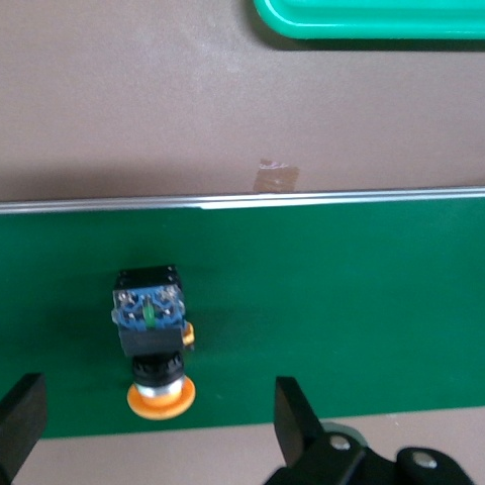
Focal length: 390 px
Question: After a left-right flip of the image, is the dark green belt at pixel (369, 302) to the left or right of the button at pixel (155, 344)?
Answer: left

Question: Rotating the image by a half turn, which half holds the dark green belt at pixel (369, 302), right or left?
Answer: left

